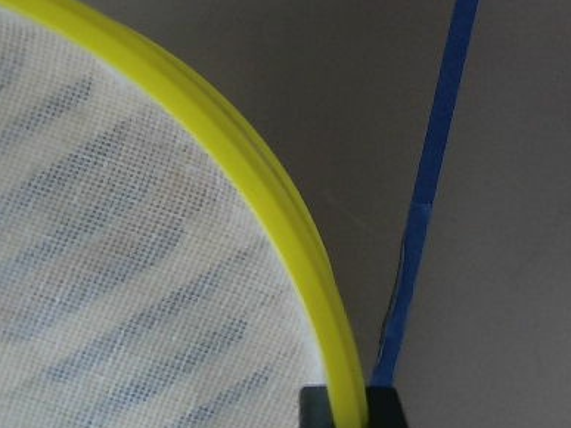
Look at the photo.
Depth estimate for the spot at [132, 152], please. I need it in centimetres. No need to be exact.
about 16cm
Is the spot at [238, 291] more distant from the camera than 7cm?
yes
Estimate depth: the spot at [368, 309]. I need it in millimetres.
about 319mm
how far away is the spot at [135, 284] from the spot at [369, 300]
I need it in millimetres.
about 170mm
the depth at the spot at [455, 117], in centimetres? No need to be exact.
about 30cm
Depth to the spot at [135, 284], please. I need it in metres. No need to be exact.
about 0.17m
